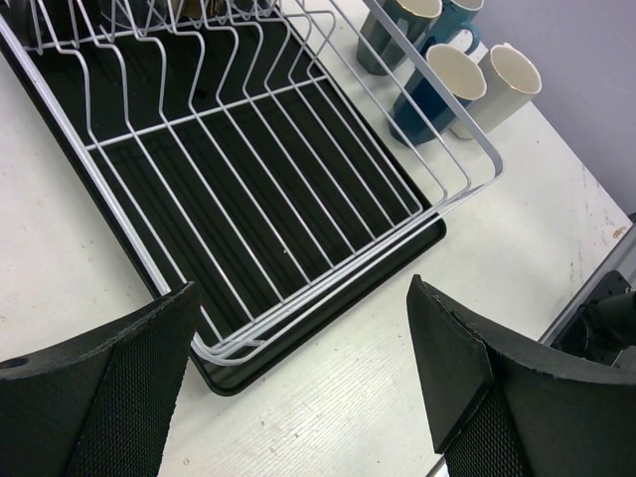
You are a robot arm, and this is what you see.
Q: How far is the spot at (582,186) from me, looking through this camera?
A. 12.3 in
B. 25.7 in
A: B
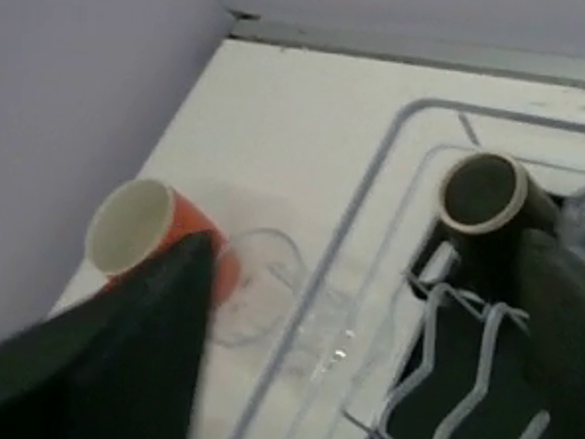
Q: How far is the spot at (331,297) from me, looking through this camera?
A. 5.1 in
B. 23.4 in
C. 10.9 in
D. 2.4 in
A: B
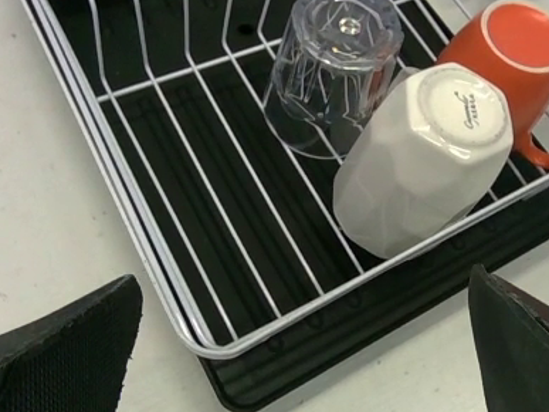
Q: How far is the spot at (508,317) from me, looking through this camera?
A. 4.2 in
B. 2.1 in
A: A
